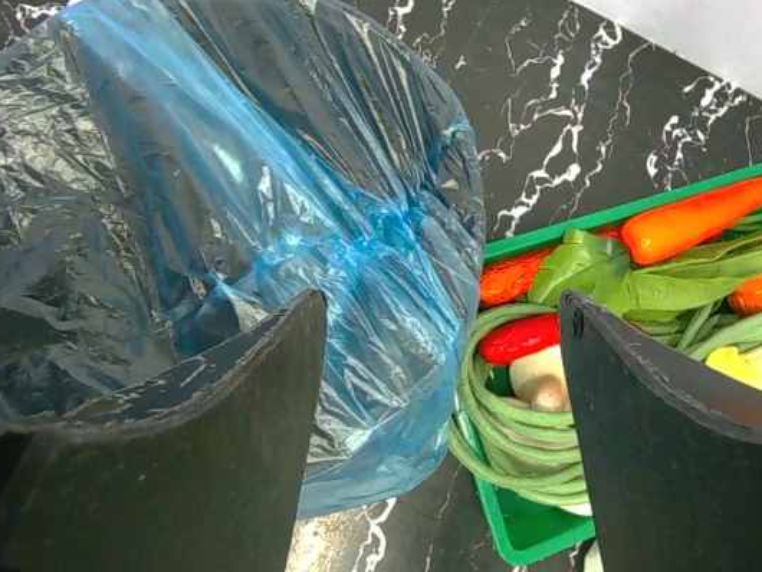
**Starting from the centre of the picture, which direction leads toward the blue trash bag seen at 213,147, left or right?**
left

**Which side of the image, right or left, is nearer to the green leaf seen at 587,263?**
right

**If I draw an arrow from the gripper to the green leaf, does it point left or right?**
right

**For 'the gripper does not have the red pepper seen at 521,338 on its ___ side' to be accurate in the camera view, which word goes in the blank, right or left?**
left

